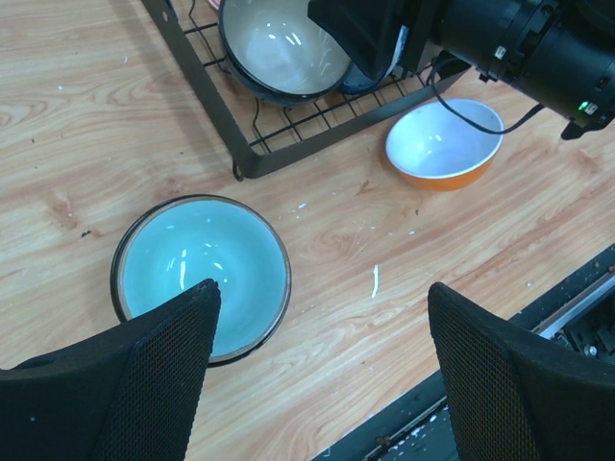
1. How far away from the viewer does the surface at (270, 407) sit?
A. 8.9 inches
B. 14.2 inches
B.
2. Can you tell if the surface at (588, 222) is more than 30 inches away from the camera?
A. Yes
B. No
B.
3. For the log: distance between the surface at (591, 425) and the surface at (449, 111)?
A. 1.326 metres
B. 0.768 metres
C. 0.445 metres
C.
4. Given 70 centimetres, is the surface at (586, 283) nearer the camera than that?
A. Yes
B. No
A.
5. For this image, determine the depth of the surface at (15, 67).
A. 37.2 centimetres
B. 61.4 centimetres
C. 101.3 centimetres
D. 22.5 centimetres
A.
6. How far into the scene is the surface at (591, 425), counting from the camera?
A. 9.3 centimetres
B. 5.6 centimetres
B.
